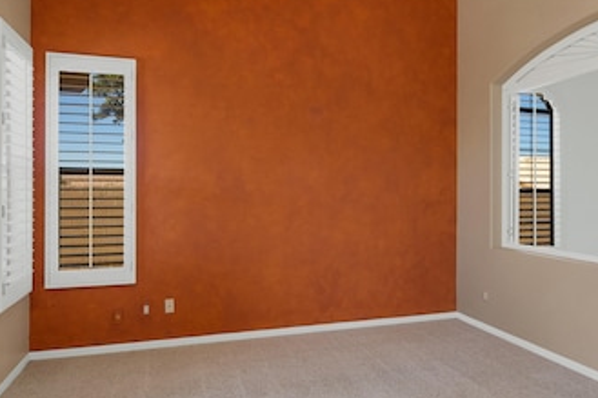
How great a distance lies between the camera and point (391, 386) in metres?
3.50

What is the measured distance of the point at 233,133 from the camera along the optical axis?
15.1 feet

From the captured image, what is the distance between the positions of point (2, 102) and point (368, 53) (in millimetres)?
3028

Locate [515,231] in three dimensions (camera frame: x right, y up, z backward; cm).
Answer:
(199, -30, -463)

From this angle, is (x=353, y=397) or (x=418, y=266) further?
(x=418, y=266)

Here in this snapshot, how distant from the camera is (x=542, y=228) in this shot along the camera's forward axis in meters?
5.46

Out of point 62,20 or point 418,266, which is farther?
point 418,266

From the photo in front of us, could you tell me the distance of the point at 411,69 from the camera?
5.01 meters

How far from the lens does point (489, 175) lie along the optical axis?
465cm

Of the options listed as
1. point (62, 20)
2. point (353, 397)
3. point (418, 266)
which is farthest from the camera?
point (418, 266)

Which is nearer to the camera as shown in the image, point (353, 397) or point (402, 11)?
point (353, 397)

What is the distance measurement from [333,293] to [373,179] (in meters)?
1.15

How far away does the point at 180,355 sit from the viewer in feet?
14.1

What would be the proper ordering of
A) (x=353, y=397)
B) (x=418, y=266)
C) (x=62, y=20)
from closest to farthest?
1. (x=353, y=397)
2. (x=62, y=20)
3. (x=418, y=266)

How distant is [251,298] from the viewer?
185 inches

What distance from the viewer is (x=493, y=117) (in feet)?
15.1

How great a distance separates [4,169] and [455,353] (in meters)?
3.52

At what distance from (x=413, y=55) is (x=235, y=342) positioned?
3.17 m

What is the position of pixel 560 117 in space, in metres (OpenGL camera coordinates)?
(2.85, 0.89, -5.41)

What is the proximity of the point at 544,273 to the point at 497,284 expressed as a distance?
0.61 m

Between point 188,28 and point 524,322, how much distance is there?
3759 mm

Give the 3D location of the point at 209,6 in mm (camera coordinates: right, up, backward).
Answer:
(-754, 1671, -4526)

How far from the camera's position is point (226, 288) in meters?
4.63
